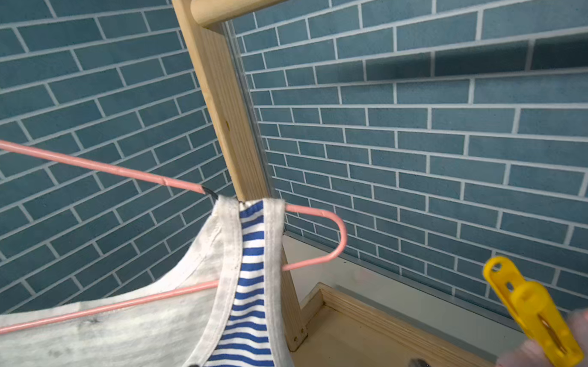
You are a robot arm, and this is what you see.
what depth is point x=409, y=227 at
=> 64.5 centimeters
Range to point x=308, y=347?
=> 56.2 centimeters
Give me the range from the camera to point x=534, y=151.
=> 42.7 centimeters
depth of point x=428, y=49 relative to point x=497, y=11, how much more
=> 7.1 centimeters
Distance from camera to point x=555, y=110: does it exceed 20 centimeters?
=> yes
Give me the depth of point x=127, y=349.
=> 18.9 centimeters
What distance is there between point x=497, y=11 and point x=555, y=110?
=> 14.7 centimeters
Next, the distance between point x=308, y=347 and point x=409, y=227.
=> 32.9 centimeters
